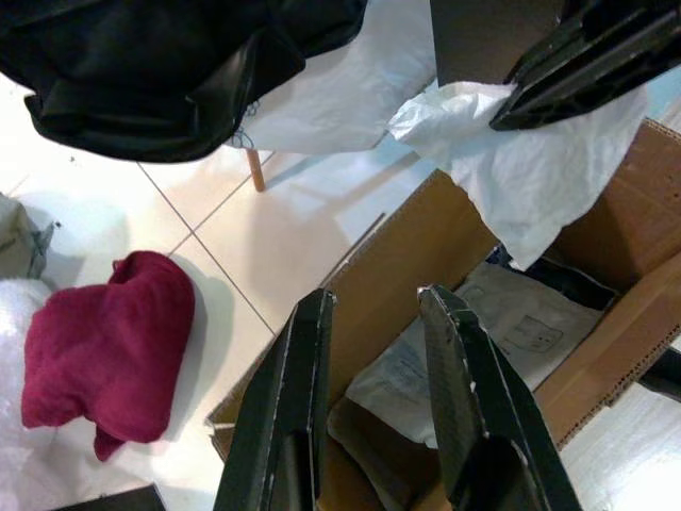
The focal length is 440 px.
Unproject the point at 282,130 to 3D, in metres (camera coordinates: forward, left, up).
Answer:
(0.630, 0.089, 0.178)

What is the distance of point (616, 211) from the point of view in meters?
0.461

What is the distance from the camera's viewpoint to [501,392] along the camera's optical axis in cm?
7.2

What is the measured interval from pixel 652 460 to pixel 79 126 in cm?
83.4

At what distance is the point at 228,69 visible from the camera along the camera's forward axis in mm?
435

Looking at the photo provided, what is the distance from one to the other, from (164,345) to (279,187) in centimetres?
38.9

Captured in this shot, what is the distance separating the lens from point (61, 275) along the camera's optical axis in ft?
3.365

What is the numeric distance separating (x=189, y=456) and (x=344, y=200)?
22.17 inches

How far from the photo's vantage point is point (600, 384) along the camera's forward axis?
32.6cm

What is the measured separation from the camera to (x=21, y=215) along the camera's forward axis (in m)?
0.952

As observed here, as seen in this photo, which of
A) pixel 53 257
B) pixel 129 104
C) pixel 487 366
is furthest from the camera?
pixel 53 257

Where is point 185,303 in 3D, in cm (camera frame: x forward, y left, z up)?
(86.1, 31.4, -10.1)

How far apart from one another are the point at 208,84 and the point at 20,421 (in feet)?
2.265

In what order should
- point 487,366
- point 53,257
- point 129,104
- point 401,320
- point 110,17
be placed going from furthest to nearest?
point 53,257, point 401,320, point 129,104, point 110,17, point 487,366

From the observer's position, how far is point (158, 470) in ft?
2.627

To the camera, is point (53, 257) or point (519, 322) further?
point (53, 257)

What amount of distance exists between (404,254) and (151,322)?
563mm

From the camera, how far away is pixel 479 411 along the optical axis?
6.9 cm

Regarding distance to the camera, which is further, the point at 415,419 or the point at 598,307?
the point at 598,307

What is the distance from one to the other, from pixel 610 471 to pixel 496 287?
29.1 centimetres

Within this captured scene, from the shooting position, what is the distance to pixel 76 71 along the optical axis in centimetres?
45.7

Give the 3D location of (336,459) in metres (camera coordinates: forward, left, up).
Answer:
(0.528, 0.009, -0.251)

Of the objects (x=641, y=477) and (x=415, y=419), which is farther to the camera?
(x=641, y=477)
